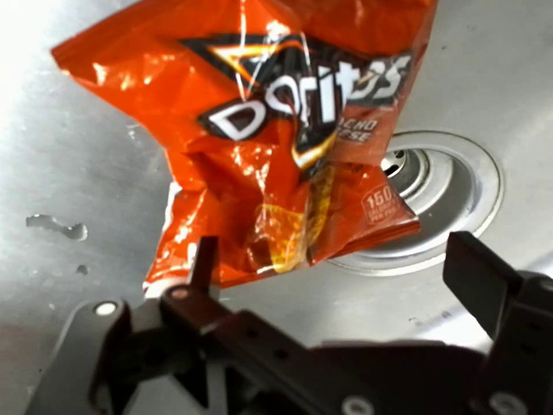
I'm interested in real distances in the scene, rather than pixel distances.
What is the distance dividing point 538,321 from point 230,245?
0.11m

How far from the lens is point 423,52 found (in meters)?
0.15

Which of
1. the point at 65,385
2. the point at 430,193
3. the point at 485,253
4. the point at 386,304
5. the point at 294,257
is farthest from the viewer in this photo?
the point at 386,304

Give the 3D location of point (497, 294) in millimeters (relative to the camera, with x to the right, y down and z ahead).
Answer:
(66, 26, 130)

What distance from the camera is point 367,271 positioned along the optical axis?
0.29 meters

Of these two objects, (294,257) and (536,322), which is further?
(294,257)

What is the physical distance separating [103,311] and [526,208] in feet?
0.80

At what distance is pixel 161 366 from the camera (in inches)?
4.18

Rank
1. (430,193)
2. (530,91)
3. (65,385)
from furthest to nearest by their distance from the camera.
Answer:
(430,193), (530,91), (65,385)

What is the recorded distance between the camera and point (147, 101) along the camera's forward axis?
0.13 metres

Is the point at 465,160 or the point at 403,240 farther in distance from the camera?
the point at 403,240

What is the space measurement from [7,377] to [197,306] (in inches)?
7.81

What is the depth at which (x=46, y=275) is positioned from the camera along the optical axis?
24.8cm

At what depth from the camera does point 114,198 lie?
222mm

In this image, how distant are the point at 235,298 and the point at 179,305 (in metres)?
0.19

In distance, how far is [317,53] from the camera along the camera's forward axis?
12.4cm

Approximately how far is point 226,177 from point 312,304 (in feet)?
0.56

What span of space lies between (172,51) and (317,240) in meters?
0.10

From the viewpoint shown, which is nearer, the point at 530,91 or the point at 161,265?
the point at 161,265

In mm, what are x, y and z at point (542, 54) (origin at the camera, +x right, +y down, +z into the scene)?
(115, -67, 189)

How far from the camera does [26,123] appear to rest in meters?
0.19

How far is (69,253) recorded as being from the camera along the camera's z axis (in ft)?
0.80

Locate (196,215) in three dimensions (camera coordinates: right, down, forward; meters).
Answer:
(-0.033, 0.003, 0.169)
